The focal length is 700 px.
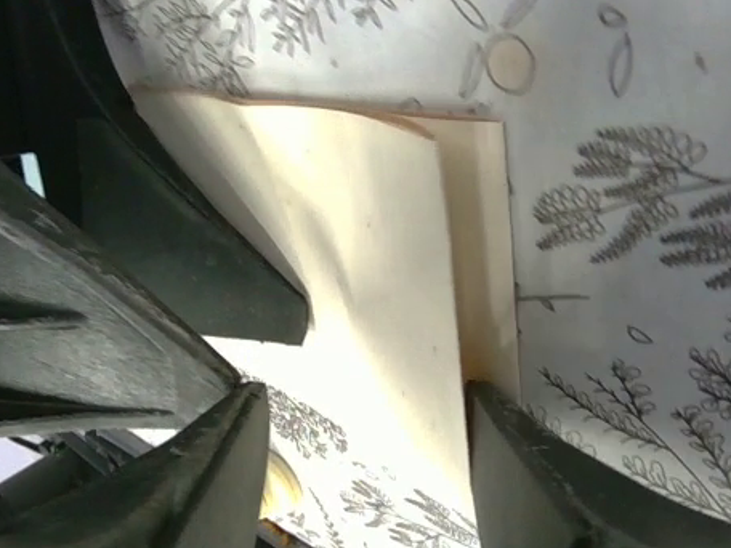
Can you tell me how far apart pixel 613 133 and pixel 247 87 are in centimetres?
9.3

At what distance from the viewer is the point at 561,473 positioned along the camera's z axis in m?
0.090

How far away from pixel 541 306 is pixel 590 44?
0.048 metres

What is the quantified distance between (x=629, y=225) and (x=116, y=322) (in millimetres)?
99

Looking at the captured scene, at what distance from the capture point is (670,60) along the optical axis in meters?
0.092

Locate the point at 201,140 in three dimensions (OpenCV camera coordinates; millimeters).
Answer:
(-44, -36, 190)

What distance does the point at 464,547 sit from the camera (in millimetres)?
185

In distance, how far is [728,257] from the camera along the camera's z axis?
97mm

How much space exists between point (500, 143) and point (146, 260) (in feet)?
0.368

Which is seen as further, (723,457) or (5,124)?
(5,124)

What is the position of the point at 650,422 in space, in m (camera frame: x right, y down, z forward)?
(0.050, 0.026, 0.120)

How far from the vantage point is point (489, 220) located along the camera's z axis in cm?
12.8

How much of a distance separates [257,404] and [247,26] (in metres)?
0.083

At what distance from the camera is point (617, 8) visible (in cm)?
9.4

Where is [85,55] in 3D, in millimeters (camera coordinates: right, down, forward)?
(-75, -59, 189)

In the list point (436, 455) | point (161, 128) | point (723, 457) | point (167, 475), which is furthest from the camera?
point (161, 128)

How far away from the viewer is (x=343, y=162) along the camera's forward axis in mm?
148

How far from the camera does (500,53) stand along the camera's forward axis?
11.1cm

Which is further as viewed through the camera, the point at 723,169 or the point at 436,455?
the point at 436,455

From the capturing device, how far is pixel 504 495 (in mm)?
103

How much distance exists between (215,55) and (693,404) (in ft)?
0.427

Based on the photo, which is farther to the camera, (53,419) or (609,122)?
(53,419)

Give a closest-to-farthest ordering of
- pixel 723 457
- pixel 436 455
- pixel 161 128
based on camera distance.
pixel 723 457 < pixel 436 455 < pixel 161 128
